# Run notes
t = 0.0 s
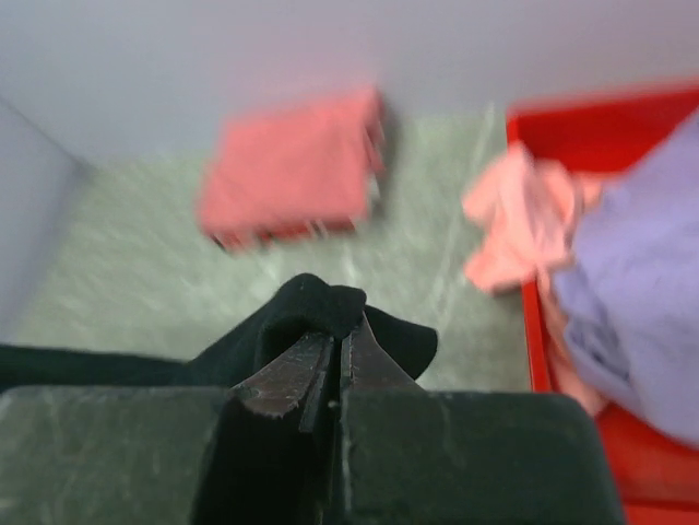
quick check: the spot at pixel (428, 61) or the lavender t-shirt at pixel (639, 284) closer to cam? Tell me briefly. Should be the lavender t-shirt at pixel (639, 284).
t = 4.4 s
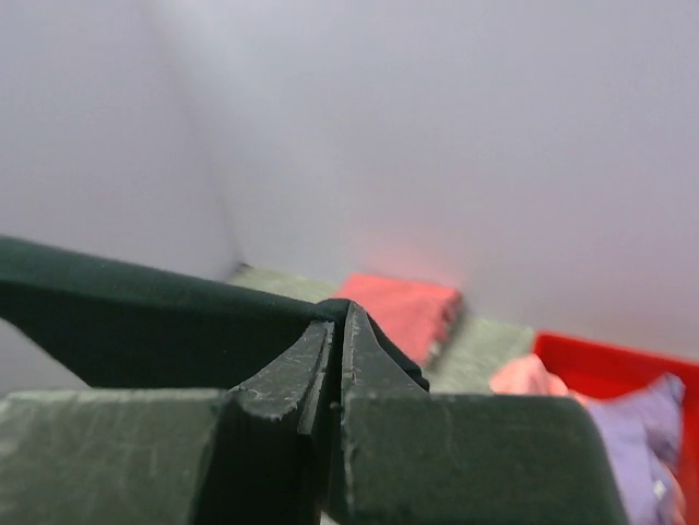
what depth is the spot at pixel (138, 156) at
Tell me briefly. 0.960 meters.
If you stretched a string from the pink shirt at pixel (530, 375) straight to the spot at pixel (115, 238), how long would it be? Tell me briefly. They're about 0.881 meters apart.
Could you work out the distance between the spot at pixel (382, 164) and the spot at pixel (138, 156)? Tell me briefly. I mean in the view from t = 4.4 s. Best guess: 0.557 meters.
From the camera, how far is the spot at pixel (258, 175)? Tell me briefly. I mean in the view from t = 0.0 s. Looks like 0.620 meters.
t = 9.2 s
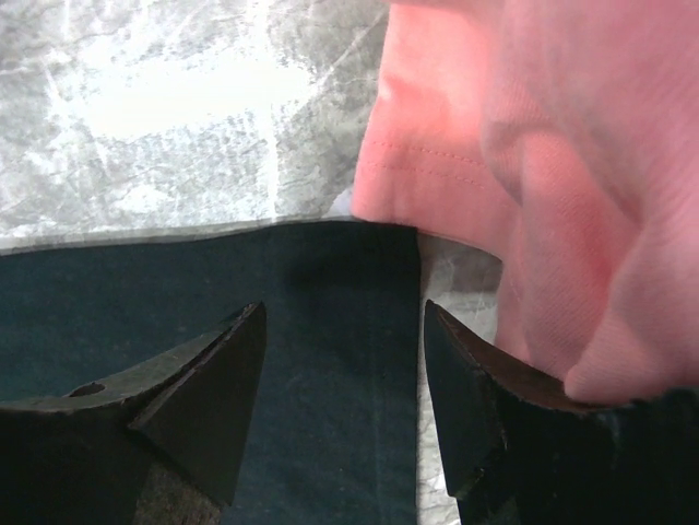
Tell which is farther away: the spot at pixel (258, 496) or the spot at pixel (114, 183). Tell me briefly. The farther one is the spot at pixel (258, 496).
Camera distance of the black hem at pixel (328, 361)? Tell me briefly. 0.180 meters or so.
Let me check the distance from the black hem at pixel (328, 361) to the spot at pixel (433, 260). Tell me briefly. About 0.063 meters, straight-line.
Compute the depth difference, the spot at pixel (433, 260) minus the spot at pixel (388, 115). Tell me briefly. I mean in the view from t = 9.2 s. I'd say 0.024 meters.
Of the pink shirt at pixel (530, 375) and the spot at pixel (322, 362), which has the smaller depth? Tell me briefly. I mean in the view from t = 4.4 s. The spot at pixel (322, 362) is closer.
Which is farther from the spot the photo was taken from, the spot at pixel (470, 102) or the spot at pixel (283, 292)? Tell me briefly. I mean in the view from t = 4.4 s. The spot at pixel (283, 292), by depth.
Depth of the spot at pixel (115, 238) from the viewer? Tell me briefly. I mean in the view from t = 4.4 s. It's roughly 0.942 meters from the lens.
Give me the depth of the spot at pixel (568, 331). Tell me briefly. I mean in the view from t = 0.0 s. Looks like 0.397 meters.
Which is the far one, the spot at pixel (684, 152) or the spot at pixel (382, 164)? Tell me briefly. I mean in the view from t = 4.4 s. the spot at pixel (382, 164)
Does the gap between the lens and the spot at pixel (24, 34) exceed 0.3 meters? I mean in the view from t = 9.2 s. No.
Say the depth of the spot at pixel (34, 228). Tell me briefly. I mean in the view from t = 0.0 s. It's 0.801 meters away.
